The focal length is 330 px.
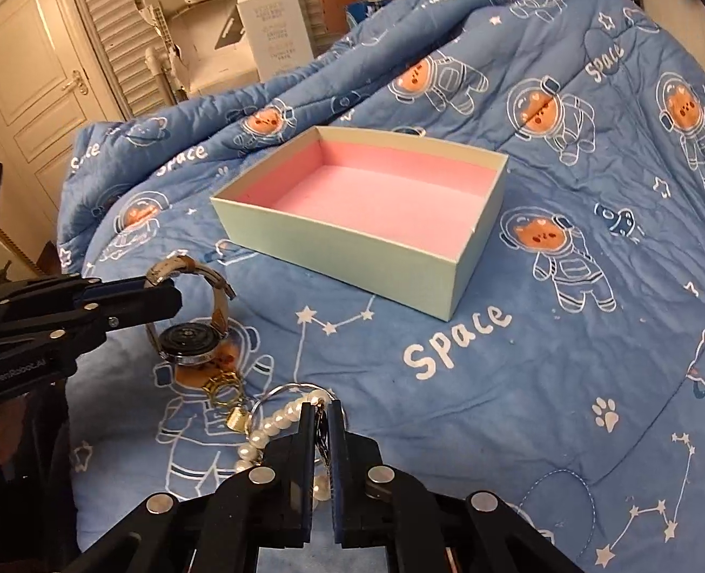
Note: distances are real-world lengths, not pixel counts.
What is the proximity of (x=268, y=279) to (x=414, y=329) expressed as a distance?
0.365ft

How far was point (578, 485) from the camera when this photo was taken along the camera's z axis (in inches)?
4.65

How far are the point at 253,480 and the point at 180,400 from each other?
136mm

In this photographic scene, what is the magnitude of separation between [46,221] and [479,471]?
272.2cm

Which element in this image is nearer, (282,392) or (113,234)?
(282,392)

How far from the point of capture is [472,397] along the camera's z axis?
16.0 cm

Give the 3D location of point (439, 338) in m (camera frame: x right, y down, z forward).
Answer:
(0.051, 0.029, 0.188)

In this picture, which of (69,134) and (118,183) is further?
(69,134)

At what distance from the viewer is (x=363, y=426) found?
0.518ft

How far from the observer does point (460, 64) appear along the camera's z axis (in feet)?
0.943

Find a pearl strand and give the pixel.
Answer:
[277,420]

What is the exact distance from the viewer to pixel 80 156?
0.325 m

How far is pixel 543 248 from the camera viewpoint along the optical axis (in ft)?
0.747

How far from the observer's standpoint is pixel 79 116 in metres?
1.314

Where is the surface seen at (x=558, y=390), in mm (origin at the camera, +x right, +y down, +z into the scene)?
(118, 54, 154)

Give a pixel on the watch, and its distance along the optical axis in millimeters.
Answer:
(192, 342), 178 millimeters

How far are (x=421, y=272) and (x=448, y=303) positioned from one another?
0.024 metres

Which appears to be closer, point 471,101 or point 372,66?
point 471,101

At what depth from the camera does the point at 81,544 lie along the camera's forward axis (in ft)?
0.340
